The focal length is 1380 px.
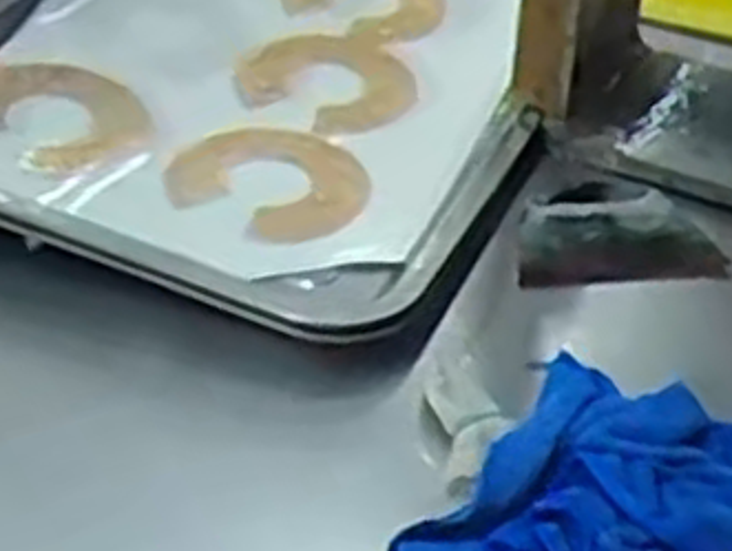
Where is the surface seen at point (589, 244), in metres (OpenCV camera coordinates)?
(0.095, -0.013, 0.585)

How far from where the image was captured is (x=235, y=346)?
0.519 metres

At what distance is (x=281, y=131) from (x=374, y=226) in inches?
3.29

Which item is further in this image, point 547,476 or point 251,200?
point 251,200

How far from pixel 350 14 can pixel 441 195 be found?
17.0cm

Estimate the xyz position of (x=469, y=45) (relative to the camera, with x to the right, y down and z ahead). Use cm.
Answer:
(5.4, -11.9, 72.0)

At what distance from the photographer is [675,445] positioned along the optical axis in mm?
470

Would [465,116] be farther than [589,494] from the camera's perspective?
Yes

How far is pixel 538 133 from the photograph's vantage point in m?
0.633

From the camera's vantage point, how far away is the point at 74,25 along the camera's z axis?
2.200 ft

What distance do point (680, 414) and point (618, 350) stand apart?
0.074m

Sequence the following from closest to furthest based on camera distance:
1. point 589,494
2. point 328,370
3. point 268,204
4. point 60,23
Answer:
point 589,494, point 328,370, point 268,204, point 60,23

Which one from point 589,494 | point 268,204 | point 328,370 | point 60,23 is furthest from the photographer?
point 60,23

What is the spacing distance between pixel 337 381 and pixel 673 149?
216mm

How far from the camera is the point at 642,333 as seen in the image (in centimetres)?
56.0

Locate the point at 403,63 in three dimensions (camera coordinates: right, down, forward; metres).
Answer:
(0.019, -0.106, 0.701)

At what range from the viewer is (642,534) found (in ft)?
1.391

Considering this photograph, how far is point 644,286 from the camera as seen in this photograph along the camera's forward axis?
570 mm

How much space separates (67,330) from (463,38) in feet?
0.969

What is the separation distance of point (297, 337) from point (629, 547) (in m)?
0.157

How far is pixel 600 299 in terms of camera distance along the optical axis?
1.856 ft

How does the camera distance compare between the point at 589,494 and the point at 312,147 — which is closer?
the point at 589,494

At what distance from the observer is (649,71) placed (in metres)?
0.672
